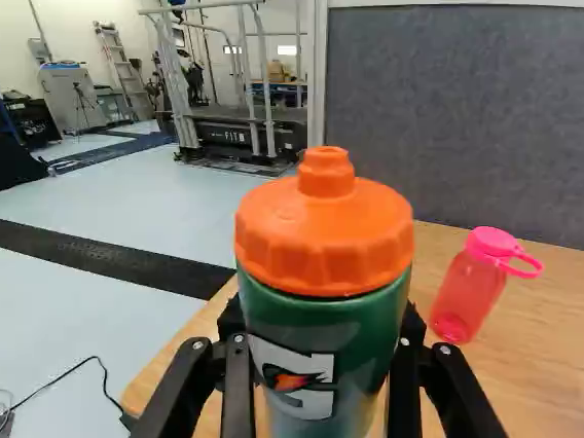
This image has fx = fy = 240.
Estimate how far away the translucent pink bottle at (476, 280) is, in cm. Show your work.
True size ≈ 17.4 cm
Edge pixels: (430, 327), (516, 241)
Size in the image = √((516 − 430)² + (327 − 241)²) = 122 px
Depth = focal length × true size / size in the image = 240 × 17.4 / 122 = 34.2 cm
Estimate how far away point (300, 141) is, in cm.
264.2
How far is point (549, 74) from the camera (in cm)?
46.2
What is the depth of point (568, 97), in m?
0.468
